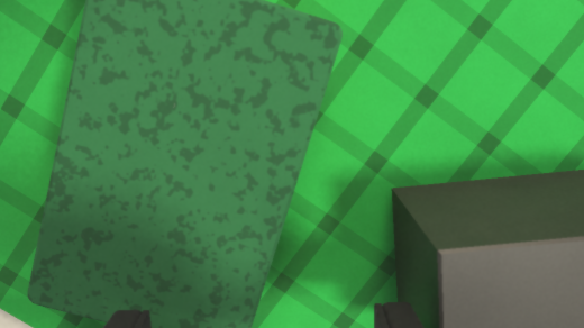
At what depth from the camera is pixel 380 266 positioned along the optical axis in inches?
7.67

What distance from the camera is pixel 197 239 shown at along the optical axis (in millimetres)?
154

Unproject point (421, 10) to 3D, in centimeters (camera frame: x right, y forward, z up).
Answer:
(4.2, 17.5, 4.9)

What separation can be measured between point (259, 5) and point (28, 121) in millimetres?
93

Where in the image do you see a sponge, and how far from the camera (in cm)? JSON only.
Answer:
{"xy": [179, 154], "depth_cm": 14.9}

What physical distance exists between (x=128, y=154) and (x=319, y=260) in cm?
8.0

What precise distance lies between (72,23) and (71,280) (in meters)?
0.081

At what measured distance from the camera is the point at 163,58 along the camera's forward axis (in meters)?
0.143

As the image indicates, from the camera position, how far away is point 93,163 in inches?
5.85

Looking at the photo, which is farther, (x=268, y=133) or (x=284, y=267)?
(x=284, y=267)

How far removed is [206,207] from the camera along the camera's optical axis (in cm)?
15.2

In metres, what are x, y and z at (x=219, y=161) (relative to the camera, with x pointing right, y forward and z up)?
(-0.020, 0.149, 0.001)

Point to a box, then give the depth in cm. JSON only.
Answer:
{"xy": [530, 272], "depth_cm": 13.3}

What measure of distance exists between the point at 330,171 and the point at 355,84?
30mm

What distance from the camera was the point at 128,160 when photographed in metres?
0.149

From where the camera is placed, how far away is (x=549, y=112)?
0.183 meters

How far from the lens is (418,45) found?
178mm
